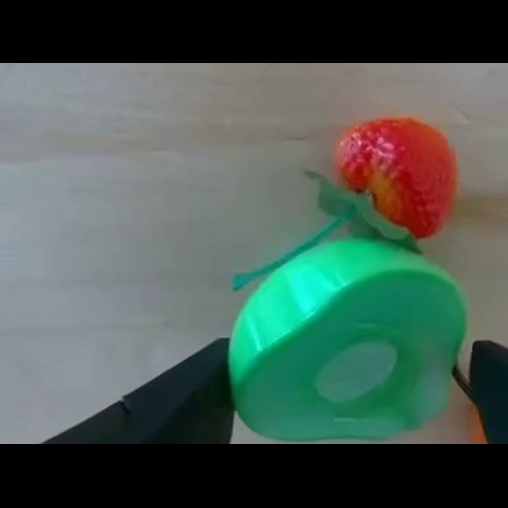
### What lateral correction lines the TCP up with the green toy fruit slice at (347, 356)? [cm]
0.2 to the left

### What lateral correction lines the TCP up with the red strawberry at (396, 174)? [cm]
0.8 to the right

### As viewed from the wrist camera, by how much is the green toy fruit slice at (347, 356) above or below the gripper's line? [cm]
0.8 up

